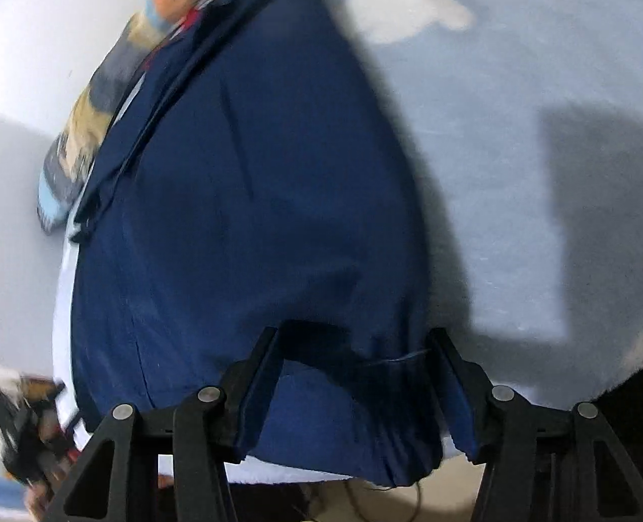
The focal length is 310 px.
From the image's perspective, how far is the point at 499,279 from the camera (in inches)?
3.73

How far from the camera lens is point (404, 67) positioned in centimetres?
12.4

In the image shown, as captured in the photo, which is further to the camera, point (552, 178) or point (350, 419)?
point (350, 419)

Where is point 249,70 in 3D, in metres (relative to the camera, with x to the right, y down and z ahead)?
(-0.053, -0.133, 0.184)

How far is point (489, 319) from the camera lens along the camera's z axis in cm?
9.4

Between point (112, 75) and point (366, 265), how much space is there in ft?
2.67

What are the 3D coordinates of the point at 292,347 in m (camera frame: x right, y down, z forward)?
(-0.013, 0.036, 0.126)

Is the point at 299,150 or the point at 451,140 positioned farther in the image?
the point at 299,150

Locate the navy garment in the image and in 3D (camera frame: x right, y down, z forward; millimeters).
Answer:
(253,191), at (-36, -36, 156)

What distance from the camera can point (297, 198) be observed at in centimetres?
13.7

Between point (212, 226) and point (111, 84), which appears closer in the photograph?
point (212, 226)

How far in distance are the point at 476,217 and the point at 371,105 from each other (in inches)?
2.77

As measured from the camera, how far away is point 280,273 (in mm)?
135

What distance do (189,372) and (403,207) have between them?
152mm

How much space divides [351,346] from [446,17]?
0.17m

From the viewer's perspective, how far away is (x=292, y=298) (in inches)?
5.10

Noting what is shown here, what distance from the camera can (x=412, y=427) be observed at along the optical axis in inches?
3.88

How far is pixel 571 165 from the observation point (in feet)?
0.27
